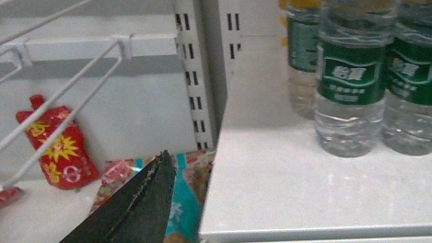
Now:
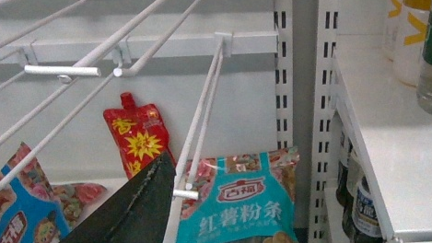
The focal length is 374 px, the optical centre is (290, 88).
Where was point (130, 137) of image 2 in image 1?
[44, 139]
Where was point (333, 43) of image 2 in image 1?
[238, 45]
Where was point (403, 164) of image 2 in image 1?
[247, 165]
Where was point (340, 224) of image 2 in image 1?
hidden
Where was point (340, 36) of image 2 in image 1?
[243, 37]
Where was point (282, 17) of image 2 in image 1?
[185, 19]
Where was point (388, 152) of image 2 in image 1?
[238, 153]
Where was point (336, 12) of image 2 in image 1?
[237, 14]
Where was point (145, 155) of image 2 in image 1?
[60, 156]
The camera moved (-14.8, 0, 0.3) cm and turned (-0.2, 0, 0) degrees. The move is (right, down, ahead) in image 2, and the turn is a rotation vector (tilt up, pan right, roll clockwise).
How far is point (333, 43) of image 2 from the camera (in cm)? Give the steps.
Same point in image 1: (238, 45)
Lens distortion: small
Corrected for the turn = (238, 45) rotated by (0.2, 0, 0) degrees = (238, 44)
Parallax in x = 238 - 333 = -95 px
Pixels from centre = 238 - 290 = -52 px
Depth = (focal length * move right - pixels from centre * move ahead) / parallax = (374 * (-14.8) - (-52) * 0.3) / (-95) = (-5535.2 - (-15.6)) / (-95) = -5519.6 / (-95) = 58.1 cm
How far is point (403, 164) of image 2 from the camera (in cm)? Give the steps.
Same point in image 1: (247, 165)
Lens distortion: small
Corrected for the turn = (247, 165) rotated by (0.2, 0, 0) degrees = (247, 164)
Parallax in x = 247 - 403 = -156 px
Pixels from centre = 247 - 290 = -43 px
Depth = (focal length * move right - pixels from centre * move ahead) / parallax = (374 * (-14.8) - (-43) * 0.3) / (-156) = (-5535.2 - (-12.9)) / (-156) = -5522.3 / (-156) = 35.4 cm
